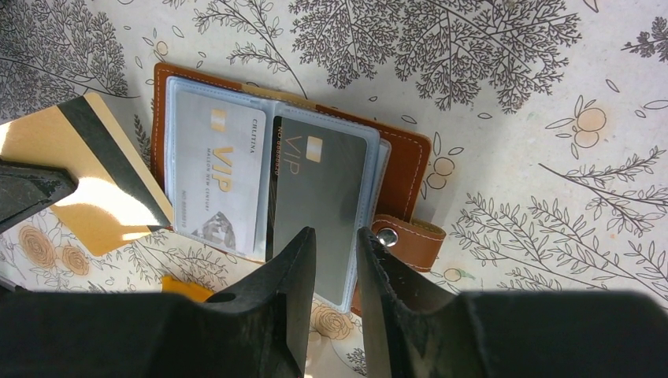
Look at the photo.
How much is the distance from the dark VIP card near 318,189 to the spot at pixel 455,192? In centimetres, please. about 6.6 centimeters
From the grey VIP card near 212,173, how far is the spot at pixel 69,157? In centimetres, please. about 7.4 centimeters
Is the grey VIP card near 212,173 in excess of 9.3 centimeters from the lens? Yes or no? yes
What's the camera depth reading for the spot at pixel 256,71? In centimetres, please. about 17.4 centimeters
